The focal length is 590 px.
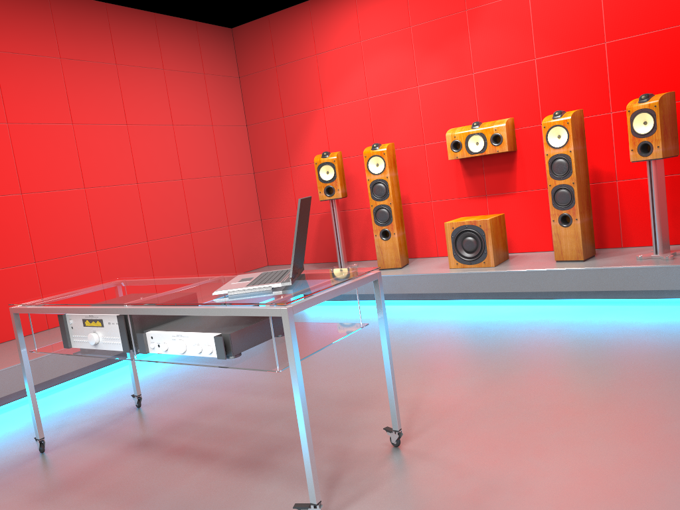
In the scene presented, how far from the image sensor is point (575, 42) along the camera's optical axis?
435 cm

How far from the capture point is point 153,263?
16.8ft

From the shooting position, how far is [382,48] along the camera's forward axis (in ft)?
17.1

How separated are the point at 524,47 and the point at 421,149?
1160 mm

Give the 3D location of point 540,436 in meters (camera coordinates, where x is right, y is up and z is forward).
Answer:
(0.73, -0.66, 2.14)

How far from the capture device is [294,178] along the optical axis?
5.98 metres

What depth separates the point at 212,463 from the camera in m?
2.29

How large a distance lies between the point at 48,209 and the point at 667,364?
4.11 metres

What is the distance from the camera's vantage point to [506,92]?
468cm

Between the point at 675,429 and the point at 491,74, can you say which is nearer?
the point at 675,429

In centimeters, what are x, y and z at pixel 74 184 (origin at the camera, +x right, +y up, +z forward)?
(-205, 54, 455)

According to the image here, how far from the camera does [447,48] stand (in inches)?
192

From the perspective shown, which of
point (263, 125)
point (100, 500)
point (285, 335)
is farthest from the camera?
point (263, 125)

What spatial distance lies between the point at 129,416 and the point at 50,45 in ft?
9.95

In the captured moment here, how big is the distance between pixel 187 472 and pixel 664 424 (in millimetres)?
1763

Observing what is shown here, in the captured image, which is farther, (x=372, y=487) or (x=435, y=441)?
(x=435, y=441)

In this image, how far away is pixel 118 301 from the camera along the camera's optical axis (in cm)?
218

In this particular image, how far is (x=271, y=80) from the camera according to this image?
5.92 m

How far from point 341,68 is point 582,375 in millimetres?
3756

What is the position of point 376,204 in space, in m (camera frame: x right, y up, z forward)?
(0.30, 0.42, 4.87)

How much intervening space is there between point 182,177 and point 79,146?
3.41 feet

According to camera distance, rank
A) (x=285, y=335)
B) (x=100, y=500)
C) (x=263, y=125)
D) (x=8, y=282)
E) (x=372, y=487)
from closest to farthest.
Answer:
1. (x=285, y=335)
2. (x=372, y=487)
3. (x=100, y=500)
4. (x=8, y=282)
5. (x=263, y=125)

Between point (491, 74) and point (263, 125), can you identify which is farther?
point (263, 125)
